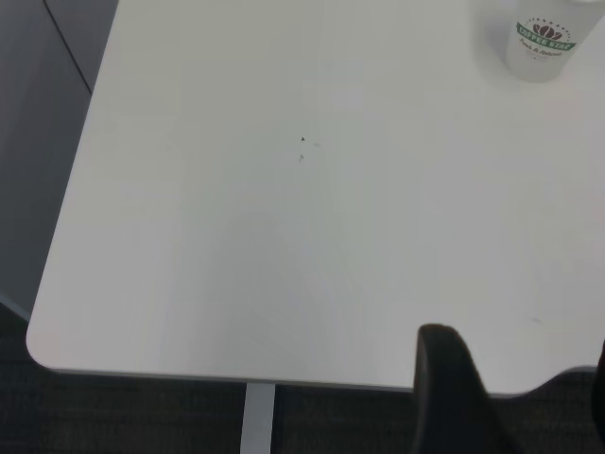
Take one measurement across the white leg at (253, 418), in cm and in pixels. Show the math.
Real size ≈ 5.9 cm
Edge pixels: (243, 418), (272, 420)
Apparent size = √((272 - 243)² + (420 - 418)²) = 29 px
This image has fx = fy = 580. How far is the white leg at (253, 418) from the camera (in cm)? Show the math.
Depth = focal length · real size / apparent size = 580 · 5.9 / 29 = 118.0 cm
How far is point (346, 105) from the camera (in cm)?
58.3
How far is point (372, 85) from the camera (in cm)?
59.3
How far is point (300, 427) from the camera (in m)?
1.173
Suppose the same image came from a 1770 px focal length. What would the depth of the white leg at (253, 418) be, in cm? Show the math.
Depth = focal length · real size / apparent size = 1770 · 5.9 / 29 = 360.1 cm
